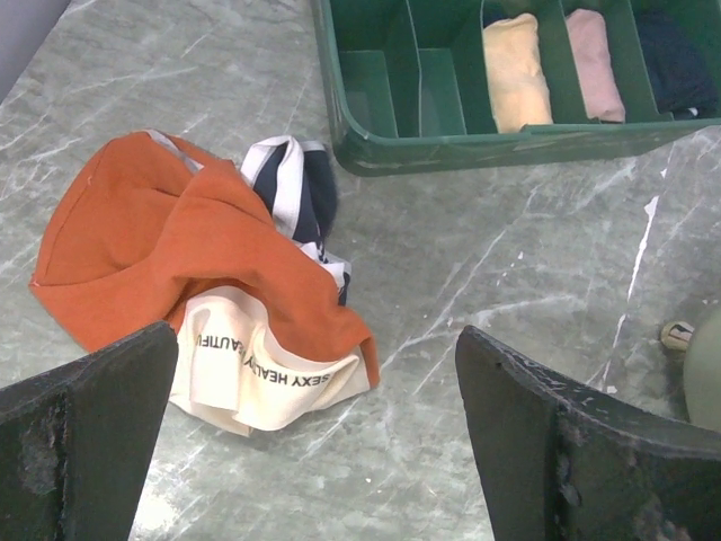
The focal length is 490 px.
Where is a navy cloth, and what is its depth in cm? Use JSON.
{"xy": [684, 87], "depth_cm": 36.6}
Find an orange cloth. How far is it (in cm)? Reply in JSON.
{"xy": [160, 233], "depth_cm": 31.9}
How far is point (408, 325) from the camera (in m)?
0.369
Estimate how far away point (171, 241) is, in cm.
29.5
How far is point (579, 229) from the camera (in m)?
0.407
